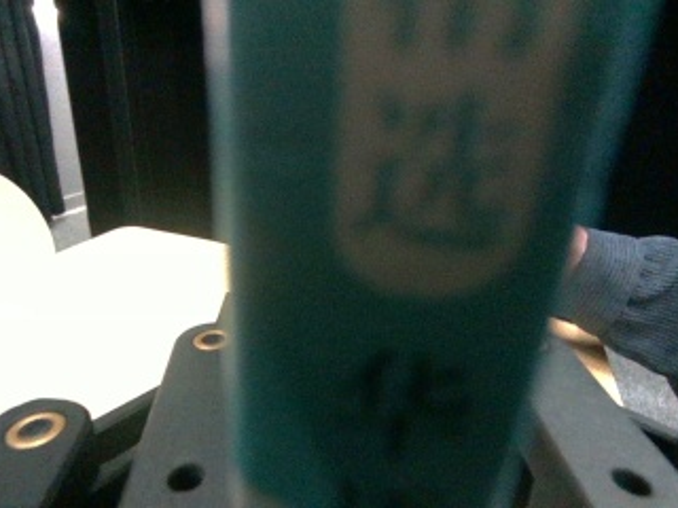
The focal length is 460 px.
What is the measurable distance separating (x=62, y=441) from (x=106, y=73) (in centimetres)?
147.4

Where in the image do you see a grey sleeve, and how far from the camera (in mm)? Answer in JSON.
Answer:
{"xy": [666, 307], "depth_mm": 364}

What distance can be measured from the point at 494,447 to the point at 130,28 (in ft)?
4.876

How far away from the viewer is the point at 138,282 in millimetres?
484

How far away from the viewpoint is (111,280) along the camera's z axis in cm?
48.4

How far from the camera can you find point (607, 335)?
388 mm

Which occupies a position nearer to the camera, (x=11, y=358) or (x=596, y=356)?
(x=11, y=358)

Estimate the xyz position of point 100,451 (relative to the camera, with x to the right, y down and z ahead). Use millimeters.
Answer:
(-33, 27, 60)

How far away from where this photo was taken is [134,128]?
4.265 ft

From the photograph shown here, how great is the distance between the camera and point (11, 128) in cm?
188.7

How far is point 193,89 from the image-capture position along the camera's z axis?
129.4 cm

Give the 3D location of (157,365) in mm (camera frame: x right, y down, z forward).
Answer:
(-146, 89, 358)

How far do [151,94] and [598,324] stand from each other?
1.299 metres

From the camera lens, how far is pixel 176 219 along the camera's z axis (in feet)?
4.674

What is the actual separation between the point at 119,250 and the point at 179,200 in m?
0.892

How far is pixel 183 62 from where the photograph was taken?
1.273 m

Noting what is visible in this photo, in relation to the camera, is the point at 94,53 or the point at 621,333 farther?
the point at 94,53

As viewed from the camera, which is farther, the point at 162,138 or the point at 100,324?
the point at 162,138
